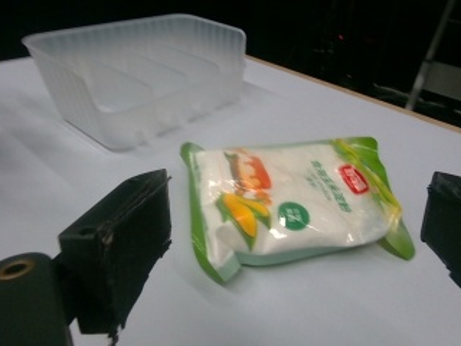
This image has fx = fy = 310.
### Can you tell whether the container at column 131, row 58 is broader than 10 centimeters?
yes

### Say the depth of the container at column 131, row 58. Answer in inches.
16.3

